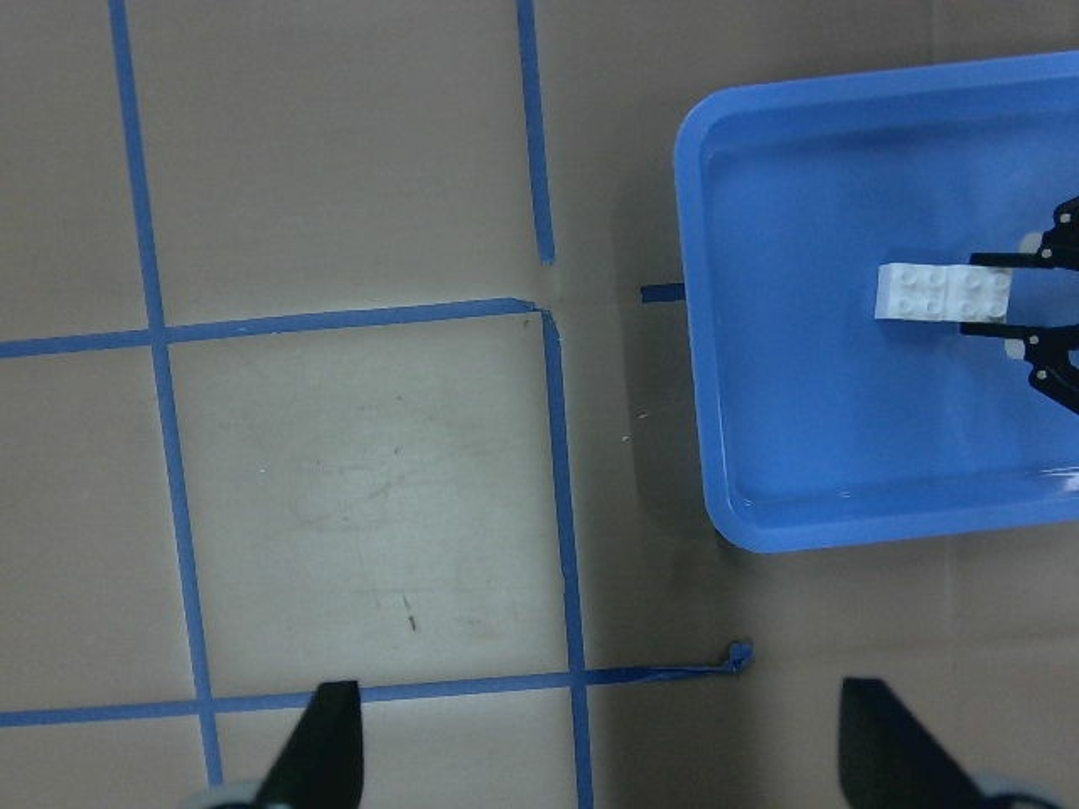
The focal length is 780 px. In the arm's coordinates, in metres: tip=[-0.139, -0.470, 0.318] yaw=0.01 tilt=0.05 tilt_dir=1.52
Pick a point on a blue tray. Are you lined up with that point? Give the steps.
Blue tray: at (855, 428)
Spot straight below the gripper: (567, 467)
Gap right in the image ≈ 0.178 m
Gap up in the image ≈ 0.020 m
Image right, in the arm's axes = (cos(yaw), sin(yaw)) = (cos(0.01), sin(0.01)) = (1.000, 0.010)
Image up, in the arm's axes = (-sin(yaw), cos(yaw)) = (-0.010, 1.000)
Move = gap right × image right + gap up × image up = 0.178 × (1.000, 0.010) + 0.020 × (-0.010, 1.000) = (0.178, 0.022) m
Goal = tip + move = (-0.139, -0.470) + (0.178, 0.022) = (0.039, -0.448) m
Distance to move = √(0.178² + 0.022²) = 0.179 m
Lined up (within 0.02 m)? 0.179 ≥ 0.02, so no
